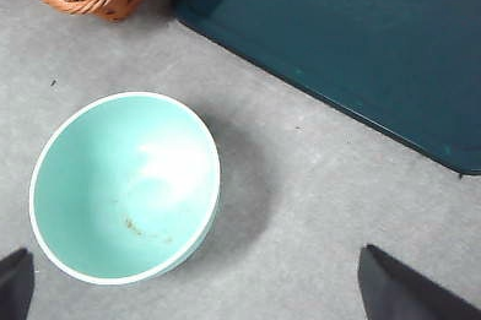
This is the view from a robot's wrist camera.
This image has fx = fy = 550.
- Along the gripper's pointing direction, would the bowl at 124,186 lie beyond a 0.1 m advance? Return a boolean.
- True
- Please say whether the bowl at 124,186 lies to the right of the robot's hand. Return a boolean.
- False
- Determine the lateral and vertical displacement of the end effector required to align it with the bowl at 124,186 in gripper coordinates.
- Left by 0.051 m, down by 0.105 m
